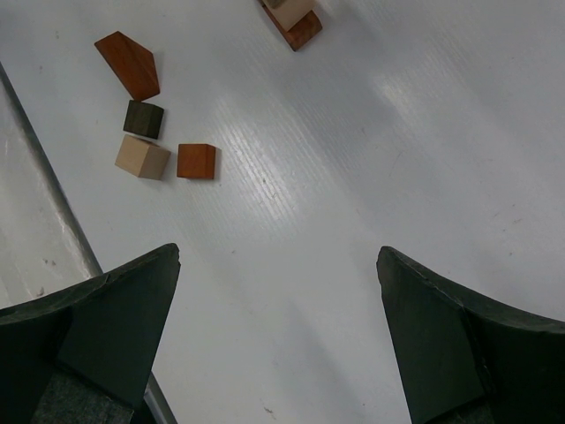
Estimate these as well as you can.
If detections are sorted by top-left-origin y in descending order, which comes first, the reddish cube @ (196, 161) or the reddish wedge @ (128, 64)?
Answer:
the reddish cube
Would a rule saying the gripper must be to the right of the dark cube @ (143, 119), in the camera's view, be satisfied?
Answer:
yes
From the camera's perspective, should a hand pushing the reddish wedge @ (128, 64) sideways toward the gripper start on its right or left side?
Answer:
left
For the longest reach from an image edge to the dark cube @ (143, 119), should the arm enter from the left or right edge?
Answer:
right
